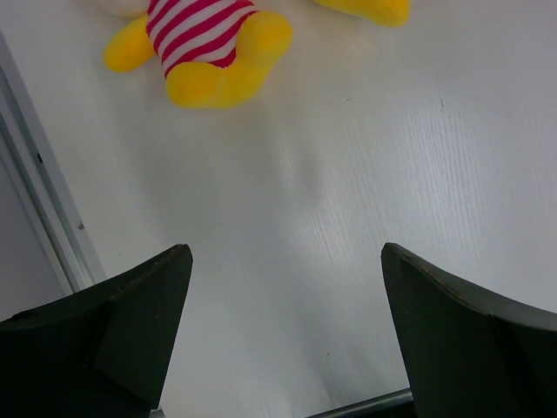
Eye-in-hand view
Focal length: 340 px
<question>How far is the toy seen at 218,48 from where the fingertips are?
1. 32.9 cm
2. 15.8 cm</question>
<answer>2</answer>
